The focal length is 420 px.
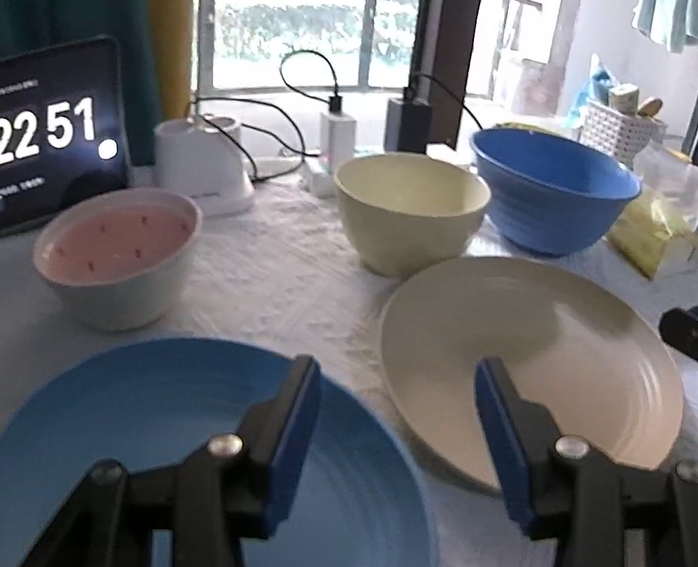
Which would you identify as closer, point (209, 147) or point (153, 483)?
point (153, 483)

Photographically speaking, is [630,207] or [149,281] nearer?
[149,281]

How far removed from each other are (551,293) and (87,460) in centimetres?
31.7

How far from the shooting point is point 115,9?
11.95 inches

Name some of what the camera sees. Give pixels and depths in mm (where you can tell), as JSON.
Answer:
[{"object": "blue plate", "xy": [193, 403], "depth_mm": 200}, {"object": "cream bowl", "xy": [411, 213]}, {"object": "cream plate", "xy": [541, 369], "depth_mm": 243}, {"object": "pink-lined white bowl", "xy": [118, 261], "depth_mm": 289}, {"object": "large blue bowl", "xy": [554, 189], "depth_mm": 273}, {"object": "tablet", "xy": [23, 152]}]

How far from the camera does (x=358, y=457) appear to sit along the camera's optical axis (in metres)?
0.179

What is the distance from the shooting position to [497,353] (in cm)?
25.5

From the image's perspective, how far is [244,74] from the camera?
1756 millimetres

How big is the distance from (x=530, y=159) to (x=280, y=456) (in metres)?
0.408

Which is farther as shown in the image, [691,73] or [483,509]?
[691,73]

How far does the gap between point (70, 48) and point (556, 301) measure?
1.687ft

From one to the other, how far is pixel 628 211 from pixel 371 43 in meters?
1.814

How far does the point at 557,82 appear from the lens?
6.412 feet

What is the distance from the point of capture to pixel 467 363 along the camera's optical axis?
0.249 meters

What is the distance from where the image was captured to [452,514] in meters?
0.170

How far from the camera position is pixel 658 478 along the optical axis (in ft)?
0.208

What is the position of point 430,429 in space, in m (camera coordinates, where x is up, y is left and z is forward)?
(-0.078, -0.042, 0.209)

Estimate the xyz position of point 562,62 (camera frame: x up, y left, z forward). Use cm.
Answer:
(124.8, -117.9, 188.2)
